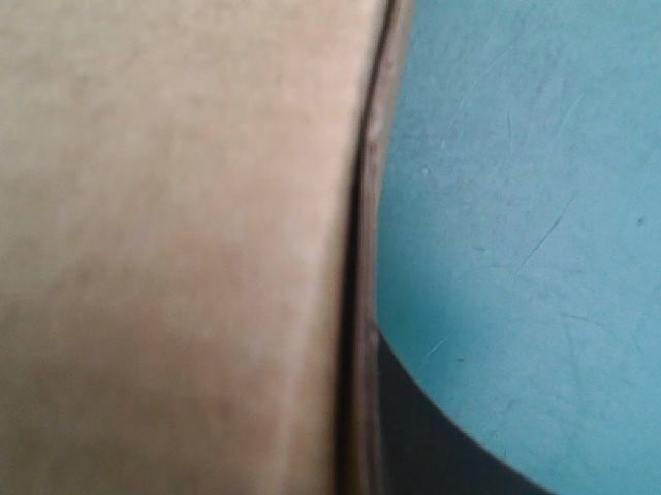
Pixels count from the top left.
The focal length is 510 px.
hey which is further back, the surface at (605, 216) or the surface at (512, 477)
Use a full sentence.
Between the surface at (605, 216) and the surface at (512, 477), the object deeper in the scene is the surface at (605, 216).
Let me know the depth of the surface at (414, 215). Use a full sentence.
From the viewpoint of this photo, the surface at (414, 215) is 0.257 m away.
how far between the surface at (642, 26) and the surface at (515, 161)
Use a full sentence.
Going straight from the surface at (642, 26) to the surface at (515, 161) covers 0.090 m.
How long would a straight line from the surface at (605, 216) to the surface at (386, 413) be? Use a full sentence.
The 3D distance between the surface at (605, 216) and the surface at (386, 413) comes to 0.206 m.
